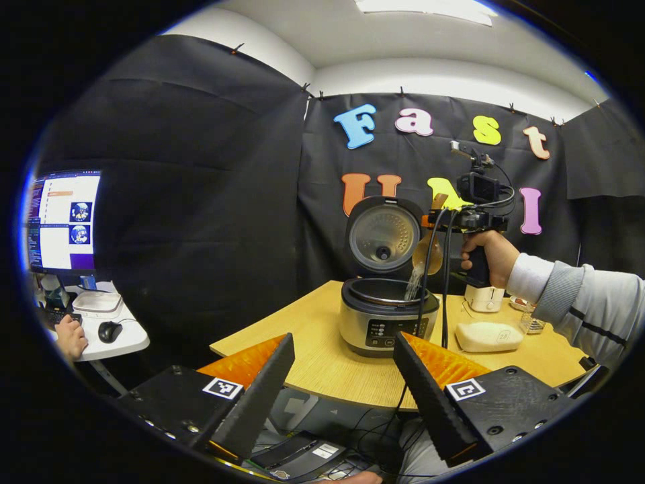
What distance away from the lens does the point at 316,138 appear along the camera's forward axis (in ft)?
3.922

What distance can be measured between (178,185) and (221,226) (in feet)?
0.935

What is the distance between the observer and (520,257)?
19.7cm

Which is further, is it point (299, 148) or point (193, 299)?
point (299, 148)

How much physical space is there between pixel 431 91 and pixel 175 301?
1.959m

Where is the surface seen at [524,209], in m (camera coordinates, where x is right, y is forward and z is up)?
(1.106, 0.779, 0.218)

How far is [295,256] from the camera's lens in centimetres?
121.4

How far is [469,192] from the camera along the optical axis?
0.271 metres

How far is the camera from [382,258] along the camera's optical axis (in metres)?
0.564

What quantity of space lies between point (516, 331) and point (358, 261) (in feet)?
1.545

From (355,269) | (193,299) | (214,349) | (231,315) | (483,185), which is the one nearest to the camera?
(483,185)

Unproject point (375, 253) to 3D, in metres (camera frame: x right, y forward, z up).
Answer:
(0.142, 0.565, -0.034)

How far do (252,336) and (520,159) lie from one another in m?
1.607

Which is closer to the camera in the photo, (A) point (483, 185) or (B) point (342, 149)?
(A) point (483, 185)

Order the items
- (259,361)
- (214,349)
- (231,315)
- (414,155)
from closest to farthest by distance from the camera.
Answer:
(259,361), (214,349), (231,315), (414,155)

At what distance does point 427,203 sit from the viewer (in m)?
1.010

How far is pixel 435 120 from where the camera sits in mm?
974

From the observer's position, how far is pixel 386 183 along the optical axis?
42.31 inches

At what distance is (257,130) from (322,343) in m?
1.093

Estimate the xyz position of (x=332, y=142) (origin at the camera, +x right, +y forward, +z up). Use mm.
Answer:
(45, 1179, 690)

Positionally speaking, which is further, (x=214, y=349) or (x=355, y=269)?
(x=355, y=269)

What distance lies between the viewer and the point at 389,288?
49.3 cm

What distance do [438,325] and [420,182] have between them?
833 millimetres
